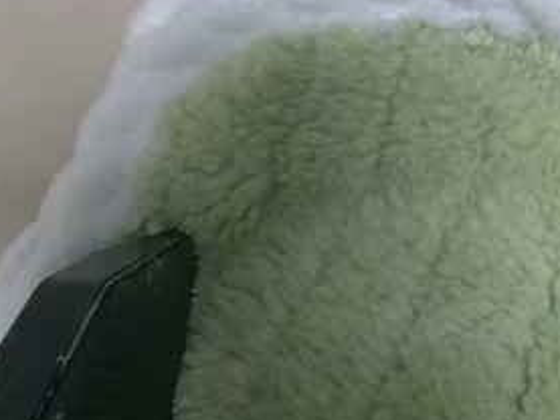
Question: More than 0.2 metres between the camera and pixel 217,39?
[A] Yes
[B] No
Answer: B

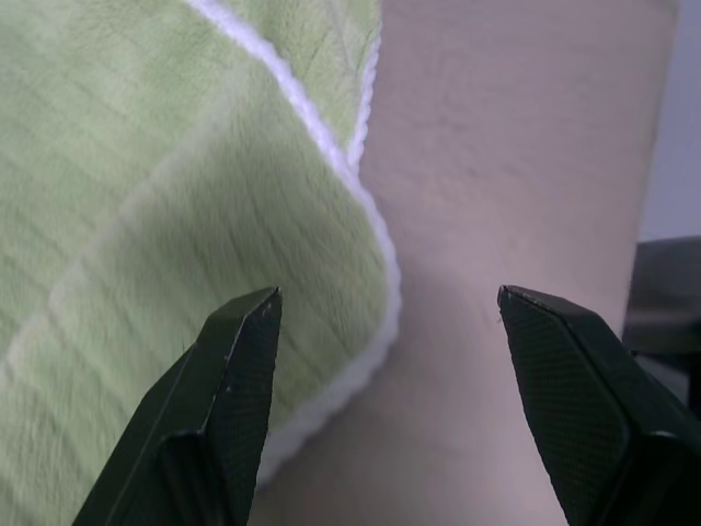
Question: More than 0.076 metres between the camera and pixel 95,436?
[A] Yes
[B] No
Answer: A

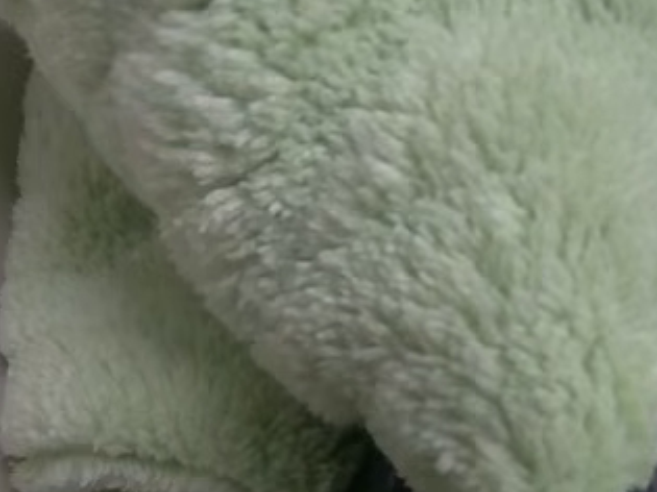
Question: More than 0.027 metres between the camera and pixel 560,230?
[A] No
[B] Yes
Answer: B

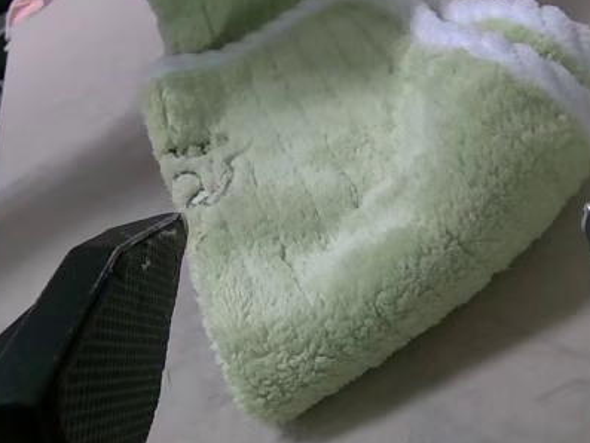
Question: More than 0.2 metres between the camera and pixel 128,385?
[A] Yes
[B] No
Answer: B

